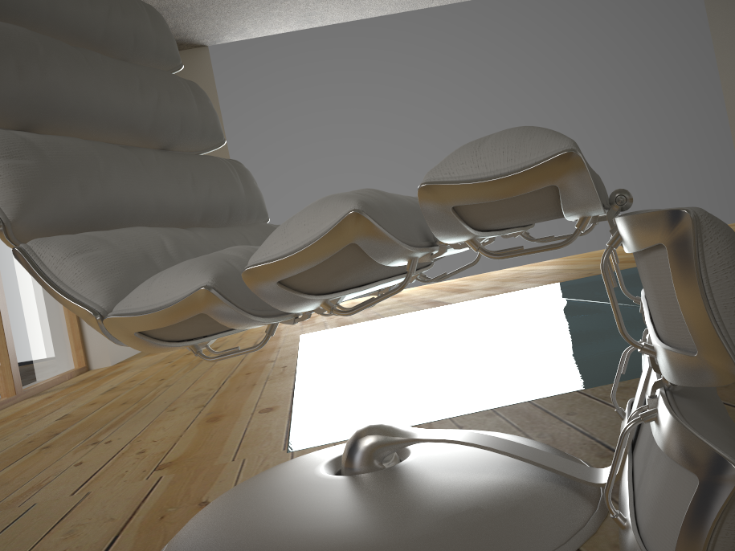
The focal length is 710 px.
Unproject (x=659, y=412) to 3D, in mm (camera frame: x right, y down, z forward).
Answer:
(237, 111, 585)

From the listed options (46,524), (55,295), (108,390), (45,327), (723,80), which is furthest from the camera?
(723,80)

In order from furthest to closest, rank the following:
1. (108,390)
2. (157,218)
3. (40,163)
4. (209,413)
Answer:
(108,390) → (209,413) → (157,218) → (40,163)

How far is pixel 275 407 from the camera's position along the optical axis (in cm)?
174

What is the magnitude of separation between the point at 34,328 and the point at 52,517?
258cm

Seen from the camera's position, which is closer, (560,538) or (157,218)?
(560,538)

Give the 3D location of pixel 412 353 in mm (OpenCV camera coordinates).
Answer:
(138, 240, 2200)

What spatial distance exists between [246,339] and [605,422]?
3.22 meters

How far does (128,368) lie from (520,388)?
2.77m

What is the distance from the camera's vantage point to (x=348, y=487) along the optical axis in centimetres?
80

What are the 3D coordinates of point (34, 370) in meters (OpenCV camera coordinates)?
(-1.59, 0.45, 3.38)

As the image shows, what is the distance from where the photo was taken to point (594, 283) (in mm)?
3330

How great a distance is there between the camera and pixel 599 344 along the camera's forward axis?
1.74 meters

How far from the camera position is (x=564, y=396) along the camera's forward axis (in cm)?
129

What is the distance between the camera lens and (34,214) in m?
0.71

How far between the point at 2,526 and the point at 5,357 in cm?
216

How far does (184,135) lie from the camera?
1.11m

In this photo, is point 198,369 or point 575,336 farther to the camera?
point 198,369

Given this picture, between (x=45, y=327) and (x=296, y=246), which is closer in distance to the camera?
(x=296, y=246)

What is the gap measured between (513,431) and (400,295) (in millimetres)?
4316

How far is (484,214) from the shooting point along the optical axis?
56 centimetres

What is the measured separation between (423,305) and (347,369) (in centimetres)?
195

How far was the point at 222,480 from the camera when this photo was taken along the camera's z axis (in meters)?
1.17
